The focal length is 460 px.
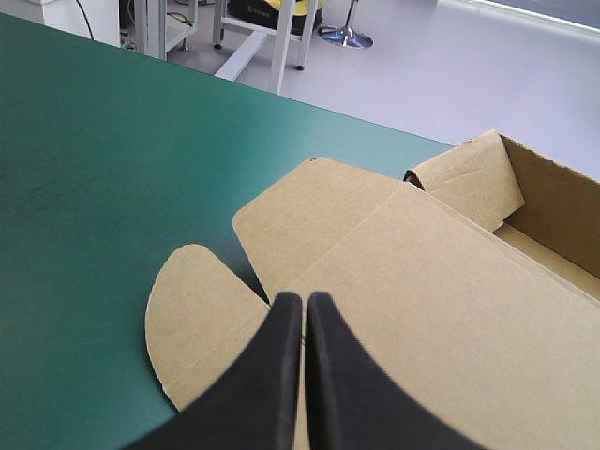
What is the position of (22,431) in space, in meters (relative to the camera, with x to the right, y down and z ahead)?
(-0.177, 0.147, 0.299)

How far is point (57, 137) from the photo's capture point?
55.8cm

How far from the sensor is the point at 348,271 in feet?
1.294

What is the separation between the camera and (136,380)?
1.118 ft

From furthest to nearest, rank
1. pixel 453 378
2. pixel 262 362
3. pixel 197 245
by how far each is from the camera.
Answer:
1. pixel 197 245
2. pixel 453 378
3. pixel 262 362

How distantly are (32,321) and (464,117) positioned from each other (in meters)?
2.601

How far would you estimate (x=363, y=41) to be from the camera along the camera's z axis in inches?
129.29

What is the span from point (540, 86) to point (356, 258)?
3364 millimetres

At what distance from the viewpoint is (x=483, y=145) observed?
0.532 metres

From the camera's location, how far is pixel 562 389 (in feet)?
1.063

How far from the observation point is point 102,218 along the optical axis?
0.465m

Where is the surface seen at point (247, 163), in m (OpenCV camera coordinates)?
(-0.066, -0.051, 0.592)

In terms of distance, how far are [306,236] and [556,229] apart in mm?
327

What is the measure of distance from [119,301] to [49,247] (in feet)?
0.301

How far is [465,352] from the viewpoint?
13.58 inches

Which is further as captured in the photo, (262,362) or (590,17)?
(590,17)

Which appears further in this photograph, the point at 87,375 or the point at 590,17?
the point at 590,17

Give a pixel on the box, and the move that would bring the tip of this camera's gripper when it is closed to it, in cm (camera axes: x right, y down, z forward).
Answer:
(422, 272), offset (10.2, 2.6, 26.5)
